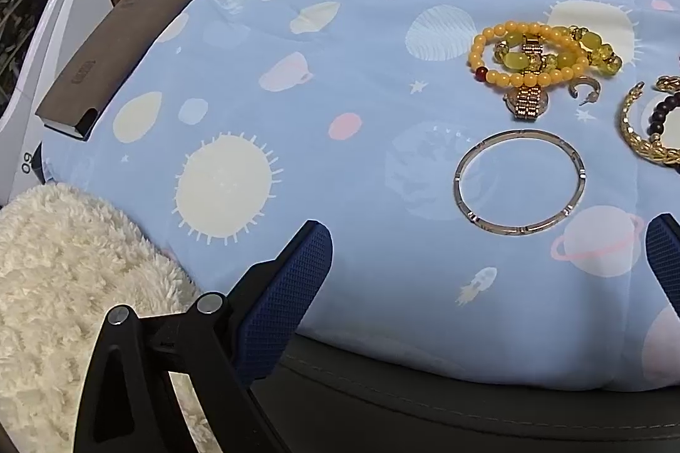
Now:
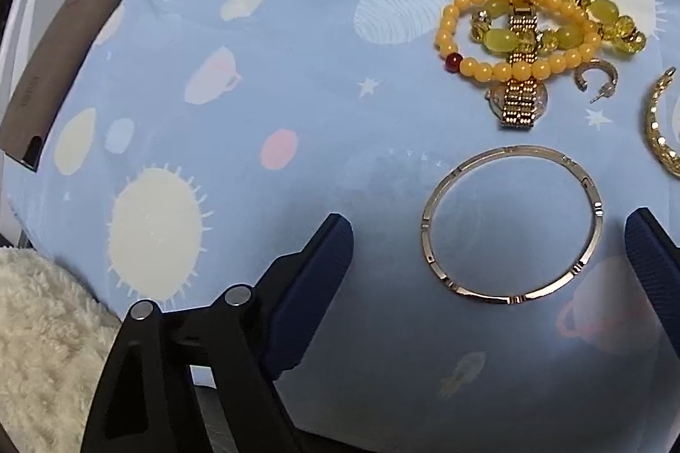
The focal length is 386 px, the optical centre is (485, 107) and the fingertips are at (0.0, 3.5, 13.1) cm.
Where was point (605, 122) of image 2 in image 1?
[589, 118]
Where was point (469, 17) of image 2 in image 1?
[493, 45]
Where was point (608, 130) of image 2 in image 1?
[592, 123]
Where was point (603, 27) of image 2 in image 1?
[592, 54]
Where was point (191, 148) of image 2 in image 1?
[265, 123]
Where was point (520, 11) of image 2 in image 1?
[530, 41]
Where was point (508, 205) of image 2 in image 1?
[518, 169]
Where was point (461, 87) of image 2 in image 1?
[486, 91]
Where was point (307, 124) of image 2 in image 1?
[368, 109]
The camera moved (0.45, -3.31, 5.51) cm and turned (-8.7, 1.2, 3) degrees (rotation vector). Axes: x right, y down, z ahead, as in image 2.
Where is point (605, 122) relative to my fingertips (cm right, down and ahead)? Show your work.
Same point in image 1: (589, 118)
Lens distortion: small
Without the rotation = (589, 118) rotated by (8.7, -1.2, -3) degrees = (580, 54)
Disparity in y = 54 - 122 = -68 px
Pixels from centre = 54 - 107 = -53 px
Depth = (focal length · move down - pixels from centre · move ahead) / disparity = (386 · (-3.31) - (-53) · 5.51) / (-68) = (-1277.66 - (-292.03)) / (-68) = -985.63 / (-68) = 14.5 cm
Right of the camera = (x - centre x) · depth / focal length = (605 - 485) · 14.5 / 386 = 4.5 cm
Down from the camera = (y - centre y) · depth / focal length = (122 - 107) · 14.5 / 386 = 0.6 cm
Offset = (right, down, depth) - fingertips = (4.5, 0.6, 14.5) - (0.0, 3.5, 13.1) = (4.5, -2.9, 1.4) cm
Between the fingers? no
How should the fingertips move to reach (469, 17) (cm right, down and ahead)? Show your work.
Same point in image 1: (493, 45)
Lens distortion: small
Without the rotation = (493, 45) rotated by (8.7, -1.2, -3) degrees = (480, -17)
Disparity in y = -17 - 17 = -34 px
Pixels from centre = -17 - 107 = -124 px
Depth = (focal length · move down - pixels from centre · move ahead) / disparity = (386 · (-3.31) - (-124) · 5.51) / (-34) = (-1277.66 - (-683.24)) / (-34) = -594.42 / (-34) = 17.5 cm
Right of the camera = (x - centre x) · depth / focal length = (469 - 485) · 17.5 / 386 = -0.7 cm
Down from the camera = (y - centre y) · depth / focal length = (17 - 107) · 17.5 / 386 = -4.1 cm
Offset = (right, down, depth) - fingertips = (-0.7, -4.1, 17.5) - (0.0, 3.5, 13.1) = (-0.7, -7.6, 4.4) cm
Between the fingers? no
